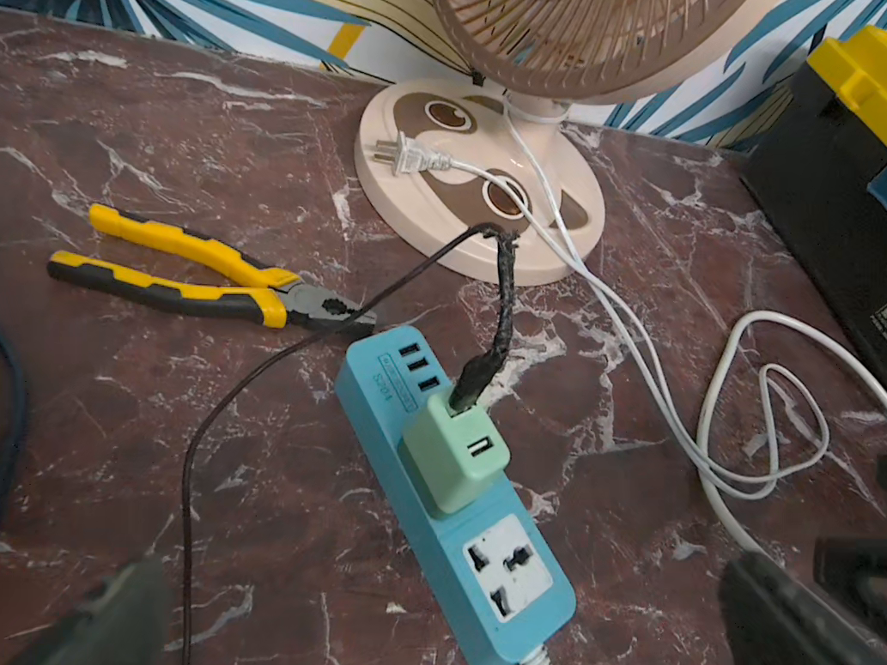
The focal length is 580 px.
Q1. A graduated filter darkens the photo progressively toward its bottom edge. Which of the green adapter at x=452, y=451 or the light blue power strip at x=490, y=647 gets darkened more?
A1. the light blue power strip

Q2. In OpenGL-style texture coordinates with v = 0 at the bottom of the image, which has the greater v, the light blue power strip at x=490, y=647 or the green adapter at x=452, y=451?
A2. the green adapter

